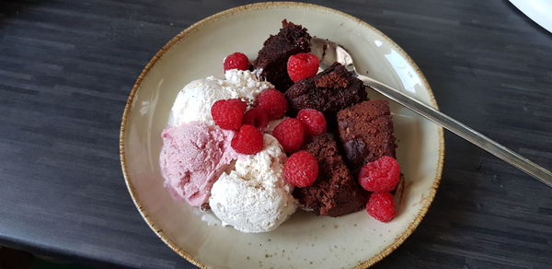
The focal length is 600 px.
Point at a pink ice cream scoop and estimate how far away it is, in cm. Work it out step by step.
Pixel: (194, 159)
Opposite edges: (178, 198), (209, 126)
Size in pixels = sqrt((209 - 178)^2 + (198 - 126)^2) = 78 px
Physical size: about 4.9 cm
Distance = focal length * physical size / size in pixels = 600 * 4.9 / 78 = 37.7 cm
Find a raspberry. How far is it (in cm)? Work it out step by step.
Pixel: (380, 175)
Opposite edges: (359, 182), (399, 168)
Size in pixels = sqrt((399 - 359)^2 + (182 - 168)^2) = 42 px
Physical size: about 2.6 cm
Distance = focal length * physical size / size in pixels = 600 * 2.6 / 42 = 37.1 cm
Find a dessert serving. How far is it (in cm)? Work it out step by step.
Pixel: (281, 139)
Opposite edges: (163, 134), (395, 146)
Size in pixels = sqrt((395 - 163)^2 + (146 - 134)^2) = 232 px
Physical size: about 14.6 cm
Distance = focal length * physical size / size in pixels = 600 * 14.6 / 232 = 37.8 cm
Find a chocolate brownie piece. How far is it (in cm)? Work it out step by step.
Pixel: (330, 182)
Opposite edges: (319, 135), (339, 215)
Size in pixels = sqrt((339 - 319)^2 + (215 - 135)^2) = 82 px
Physical size: about 5.0 cm
Distance = focal length * physical size / size in pixels = 600 * 5.0 / 82 = 36.6 cm
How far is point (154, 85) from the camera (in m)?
0.41
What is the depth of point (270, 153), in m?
0.37
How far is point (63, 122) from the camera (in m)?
0.42
